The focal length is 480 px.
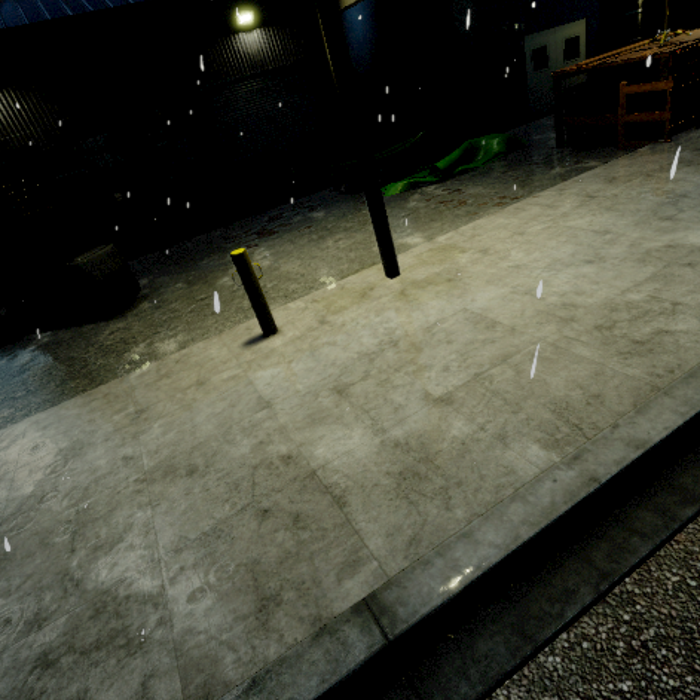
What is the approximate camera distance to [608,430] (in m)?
3.41

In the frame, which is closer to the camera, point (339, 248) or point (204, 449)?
point (204, 449)

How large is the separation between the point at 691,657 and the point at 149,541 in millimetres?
3658

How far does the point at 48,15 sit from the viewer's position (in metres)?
11.9

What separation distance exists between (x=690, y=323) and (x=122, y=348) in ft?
25.9

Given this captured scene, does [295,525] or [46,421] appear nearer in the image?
[295,525]

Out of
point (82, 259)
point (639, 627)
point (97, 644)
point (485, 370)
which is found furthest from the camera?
point (82, 259)

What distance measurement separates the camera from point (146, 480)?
451 cm

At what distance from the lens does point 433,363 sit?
4873mm

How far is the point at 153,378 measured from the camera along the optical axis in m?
6.40

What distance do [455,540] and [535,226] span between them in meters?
5.91

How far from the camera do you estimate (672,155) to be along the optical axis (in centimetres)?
871

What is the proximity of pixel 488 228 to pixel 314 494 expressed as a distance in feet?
19.3

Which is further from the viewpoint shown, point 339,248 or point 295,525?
point 339,248

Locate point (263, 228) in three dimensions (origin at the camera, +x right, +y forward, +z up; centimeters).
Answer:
(-230, 1313, 329)

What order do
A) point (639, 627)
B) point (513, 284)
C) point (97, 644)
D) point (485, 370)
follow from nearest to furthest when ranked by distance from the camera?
point (639, 627) → point (97, 644) → point (485, 370) → point (513, 284)

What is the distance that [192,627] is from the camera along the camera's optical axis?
304 cm

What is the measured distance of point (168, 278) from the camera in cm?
1116

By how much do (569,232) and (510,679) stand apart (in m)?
6.08

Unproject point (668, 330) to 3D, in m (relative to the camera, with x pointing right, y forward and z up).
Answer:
(2.96, 4.25, 0.18)

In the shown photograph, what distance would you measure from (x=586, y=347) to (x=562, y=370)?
436 mm

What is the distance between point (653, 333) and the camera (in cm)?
428

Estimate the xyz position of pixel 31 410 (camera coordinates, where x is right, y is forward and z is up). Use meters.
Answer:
(-4.43, 6.92, -0.86)
